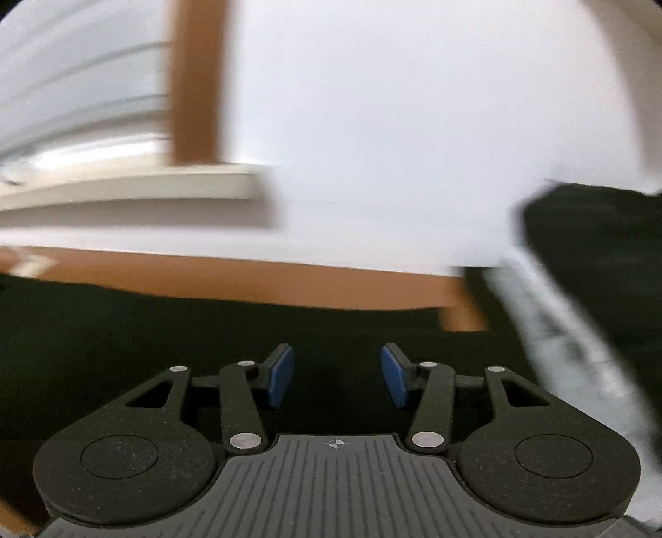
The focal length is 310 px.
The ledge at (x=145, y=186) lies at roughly 265 mm from the camera.
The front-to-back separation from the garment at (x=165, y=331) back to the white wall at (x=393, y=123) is 63 mm.
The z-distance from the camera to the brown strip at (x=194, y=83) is 237 mm.
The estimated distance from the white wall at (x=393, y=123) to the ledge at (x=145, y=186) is 263 mm.
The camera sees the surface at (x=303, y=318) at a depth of 250 mm.
